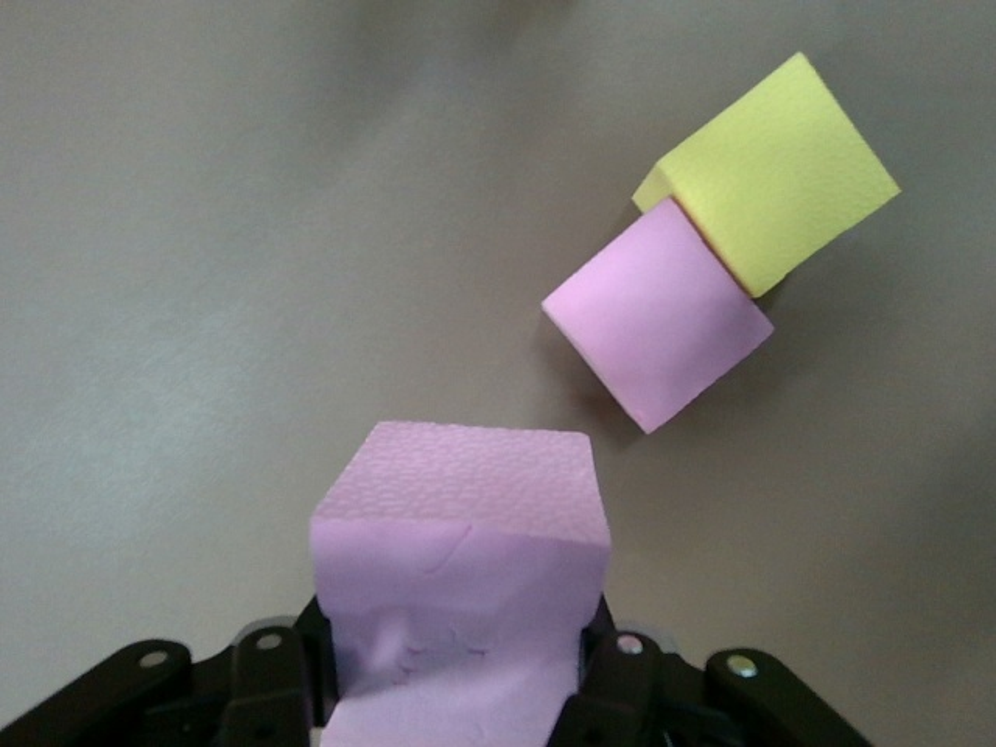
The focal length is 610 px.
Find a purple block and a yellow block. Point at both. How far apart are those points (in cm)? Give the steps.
Purple block: at (655, 315), depth ≈ 22.0 cm
Yellow block: at (780, 175), depth ≈ 21.2 cm
Difference across the image ≈ 6.5 cm
Depth difference = 22.0 − 21.2 = 0.8 cm
Distance = √(difference across the image² + depth difference²) = √(6.5² + 0.8²) = 6.5 cm
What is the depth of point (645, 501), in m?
0.296
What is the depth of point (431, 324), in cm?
27.8
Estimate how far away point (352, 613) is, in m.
0.126
